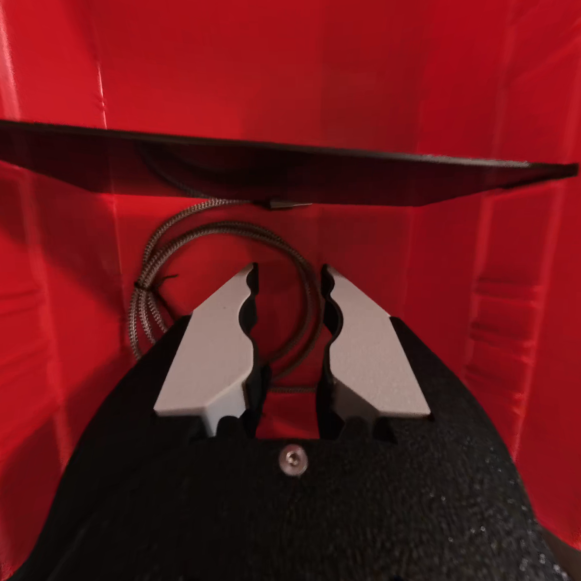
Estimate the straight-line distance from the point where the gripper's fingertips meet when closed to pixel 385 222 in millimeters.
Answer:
70

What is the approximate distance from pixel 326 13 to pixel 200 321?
18.2 centimetres

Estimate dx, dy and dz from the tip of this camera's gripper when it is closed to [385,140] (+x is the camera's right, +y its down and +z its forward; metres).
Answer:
(0.060, -0.079, 0.001)

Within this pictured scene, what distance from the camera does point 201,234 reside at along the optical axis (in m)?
0.14

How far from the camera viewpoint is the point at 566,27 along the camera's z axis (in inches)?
3.49

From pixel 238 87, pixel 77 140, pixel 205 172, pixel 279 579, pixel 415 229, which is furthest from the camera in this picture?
pixel 415 229

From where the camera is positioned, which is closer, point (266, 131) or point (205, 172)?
point (205, 172)

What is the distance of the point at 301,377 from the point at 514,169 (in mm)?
153

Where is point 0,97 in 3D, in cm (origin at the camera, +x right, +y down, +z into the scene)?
(-9.8, -6.5, 8.3)

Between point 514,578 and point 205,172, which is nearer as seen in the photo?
point 514,578

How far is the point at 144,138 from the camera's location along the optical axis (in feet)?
0.21

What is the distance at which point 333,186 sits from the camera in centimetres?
11.1

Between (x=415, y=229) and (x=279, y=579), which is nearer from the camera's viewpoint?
(x=279, y=579)

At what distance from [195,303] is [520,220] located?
169mm

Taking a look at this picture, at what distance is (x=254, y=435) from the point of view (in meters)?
0.15

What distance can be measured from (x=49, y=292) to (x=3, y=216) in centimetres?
3.1

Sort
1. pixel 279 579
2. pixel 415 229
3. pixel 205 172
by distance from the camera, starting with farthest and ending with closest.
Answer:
pixel 415 229
pixel 205 172
pixel 279 579

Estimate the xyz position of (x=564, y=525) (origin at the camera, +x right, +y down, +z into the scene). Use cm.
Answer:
(10.4, 8.9, 9.2)

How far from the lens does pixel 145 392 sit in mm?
66

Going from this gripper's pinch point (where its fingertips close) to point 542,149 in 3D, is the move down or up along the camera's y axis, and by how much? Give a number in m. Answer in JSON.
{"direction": "up", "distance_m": 0.040}

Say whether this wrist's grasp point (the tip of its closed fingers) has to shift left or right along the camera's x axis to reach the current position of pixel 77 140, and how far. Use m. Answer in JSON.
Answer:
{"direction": "left", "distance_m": 0.056}

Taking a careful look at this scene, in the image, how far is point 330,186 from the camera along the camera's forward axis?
0.11 metres

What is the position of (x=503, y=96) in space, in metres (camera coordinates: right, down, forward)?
(0.095, -0.086, 0.109)

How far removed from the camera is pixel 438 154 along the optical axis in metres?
0.14

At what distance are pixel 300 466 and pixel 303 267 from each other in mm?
118

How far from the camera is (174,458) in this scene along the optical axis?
0.163 feet

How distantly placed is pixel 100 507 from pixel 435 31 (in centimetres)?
24.5
